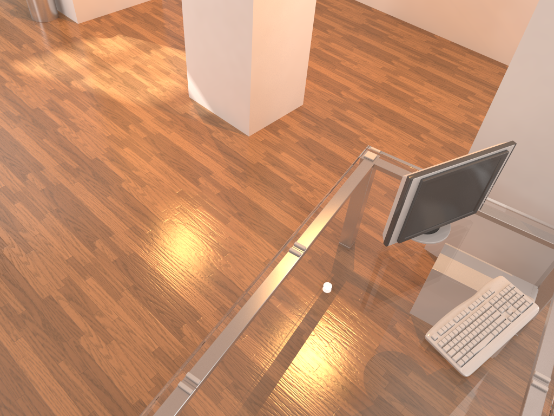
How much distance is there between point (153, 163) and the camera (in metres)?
3.36

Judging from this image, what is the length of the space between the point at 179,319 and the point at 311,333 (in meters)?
1.06

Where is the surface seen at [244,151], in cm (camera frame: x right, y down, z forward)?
(-24, -41, 351)

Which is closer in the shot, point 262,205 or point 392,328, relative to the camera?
point 392,328

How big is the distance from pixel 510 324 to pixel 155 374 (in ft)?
5.26

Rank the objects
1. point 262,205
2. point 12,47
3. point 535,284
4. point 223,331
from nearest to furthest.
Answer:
1. point 223,331
2. point 535,284
3. point 262,205
4. point 12,47

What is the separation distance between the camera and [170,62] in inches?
169

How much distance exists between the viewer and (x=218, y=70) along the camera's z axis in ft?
11.4

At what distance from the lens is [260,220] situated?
3061 millimetres

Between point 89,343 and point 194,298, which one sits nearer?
point 89,343

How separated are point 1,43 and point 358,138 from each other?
10.9 feet

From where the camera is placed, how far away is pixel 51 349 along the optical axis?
2377 mm

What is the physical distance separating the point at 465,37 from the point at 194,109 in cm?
289

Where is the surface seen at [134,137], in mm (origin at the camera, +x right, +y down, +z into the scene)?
(-1051, -516, 3536)

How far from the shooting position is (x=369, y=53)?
465 centimetres

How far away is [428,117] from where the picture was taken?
3.97 m

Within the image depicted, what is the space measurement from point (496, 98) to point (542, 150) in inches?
12.2

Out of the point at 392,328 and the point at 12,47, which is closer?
the point at 392,328

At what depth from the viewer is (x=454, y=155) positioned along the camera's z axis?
365 centimetres

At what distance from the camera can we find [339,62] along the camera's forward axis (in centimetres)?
449

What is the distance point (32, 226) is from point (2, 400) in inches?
41.8

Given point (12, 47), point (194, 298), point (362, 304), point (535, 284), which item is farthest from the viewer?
point (12, 47)

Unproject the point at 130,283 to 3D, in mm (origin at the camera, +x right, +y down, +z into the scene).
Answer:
(-818, 420, 2670)
